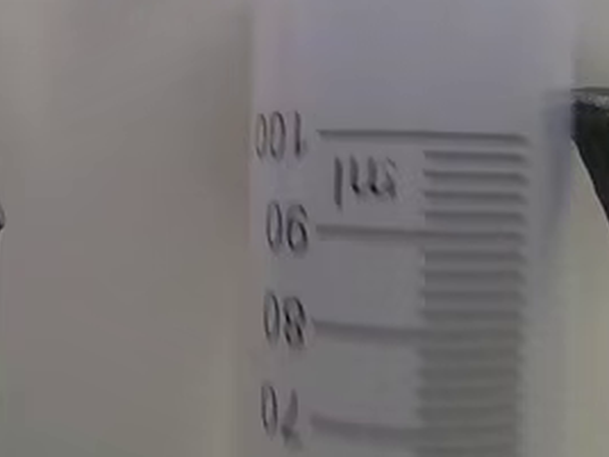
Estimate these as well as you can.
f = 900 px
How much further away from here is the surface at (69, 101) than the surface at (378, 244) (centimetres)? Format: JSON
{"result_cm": 2.4}
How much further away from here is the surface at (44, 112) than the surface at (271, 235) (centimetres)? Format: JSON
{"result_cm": 2.2}
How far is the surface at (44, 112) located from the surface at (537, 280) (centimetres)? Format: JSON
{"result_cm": 6.5}
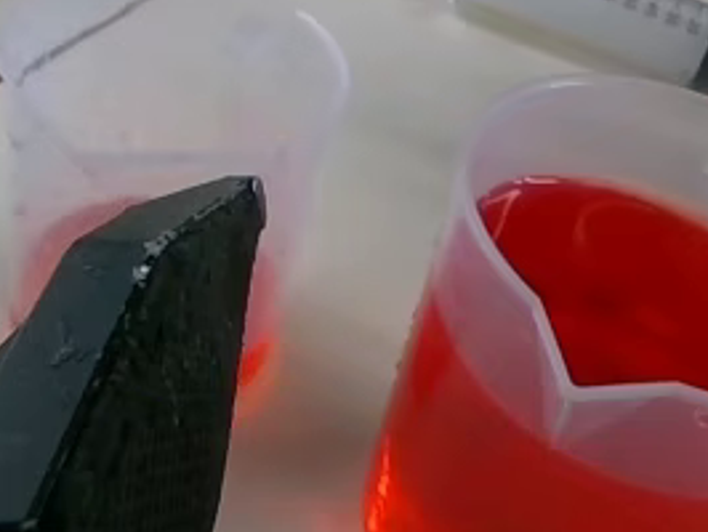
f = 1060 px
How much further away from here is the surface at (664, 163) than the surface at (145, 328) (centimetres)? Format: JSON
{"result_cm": 16.1}
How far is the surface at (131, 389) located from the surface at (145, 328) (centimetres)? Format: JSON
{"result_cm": 0.5}
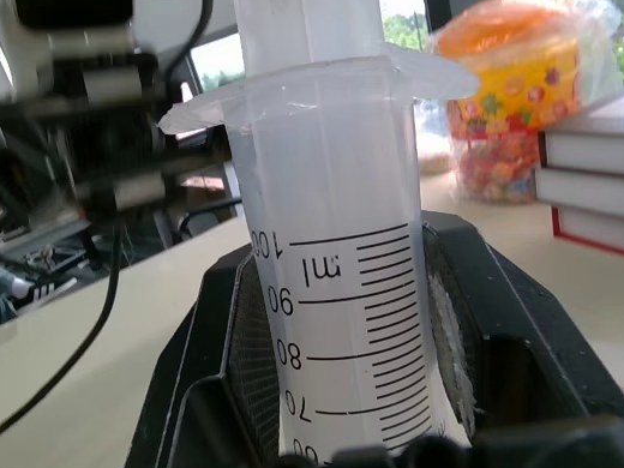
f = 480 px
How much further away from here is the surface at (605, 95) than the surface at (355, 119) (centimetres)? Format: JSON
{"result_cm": 36.6}
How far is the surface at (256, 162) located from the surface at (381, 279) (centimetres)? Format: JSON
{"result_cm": 2.9}
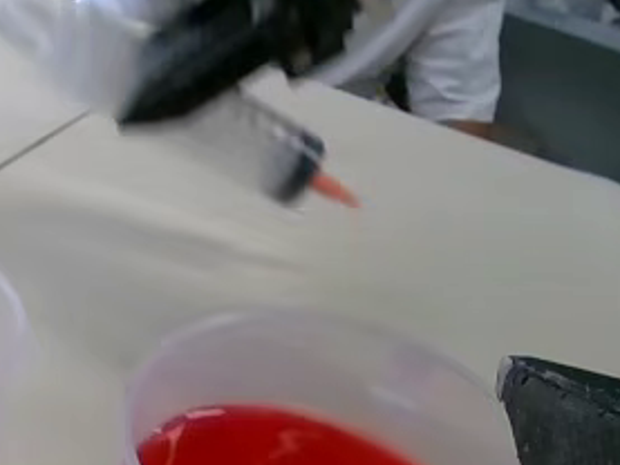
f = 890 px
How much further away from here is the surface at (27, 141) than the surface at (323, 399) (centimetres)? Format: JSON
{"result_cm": 26.1}
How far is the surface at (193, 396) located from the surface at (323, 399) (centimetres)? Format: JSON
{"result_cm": 3.5}
